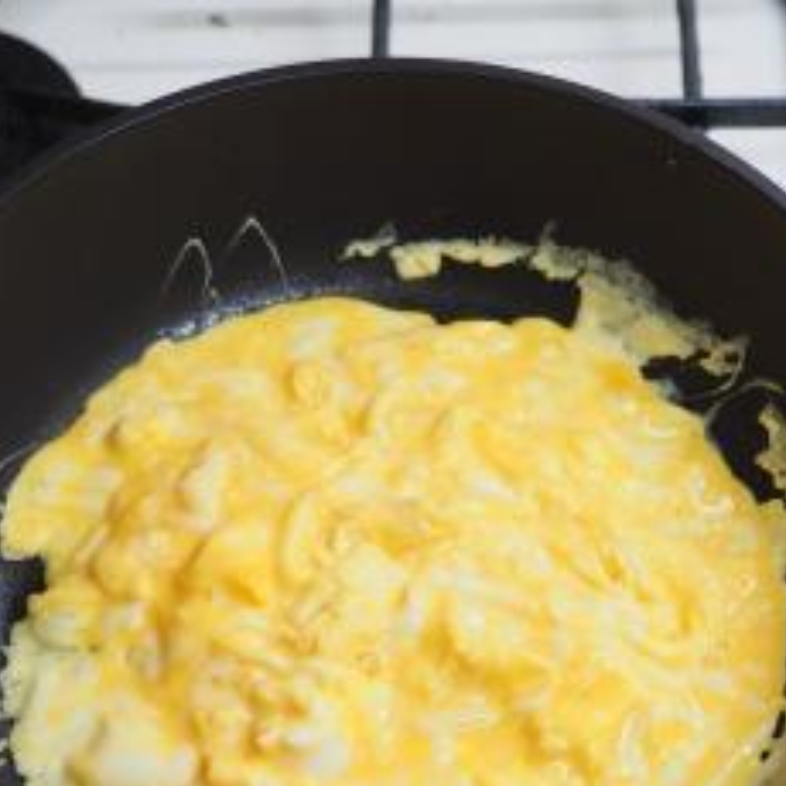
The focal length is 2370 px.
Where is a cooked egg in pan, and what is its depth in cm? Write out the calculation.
Location: (398, 627)
Endpoints: (1, 545), (780, 674)
Span in the image = sqrt((780 - 1)^2 + (674 - 545)^2) = 790 px
Real span: about 19.6 cm
Depth = focal length * real span / span in the image = 2370 * 19.6 / 790 = 58.8 cm
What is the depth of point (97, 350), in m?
0.65
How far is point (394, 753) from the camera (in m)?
0.57
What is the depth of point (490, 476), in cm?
61.0
